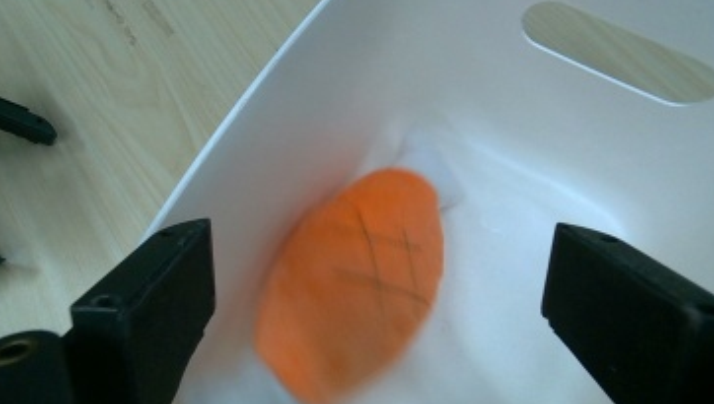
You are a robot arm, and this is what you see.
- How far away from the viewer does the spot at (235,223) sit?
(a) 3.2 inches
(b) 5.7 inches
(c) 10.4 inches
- b
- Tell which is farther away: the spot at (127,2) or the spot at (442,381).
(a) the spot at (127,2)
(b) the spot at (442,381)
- a
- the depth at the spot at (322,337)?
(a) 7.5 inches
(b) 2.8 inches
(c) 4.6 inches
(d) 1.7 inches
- a
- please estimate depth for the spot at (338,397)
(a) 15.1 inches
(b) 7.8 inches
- b
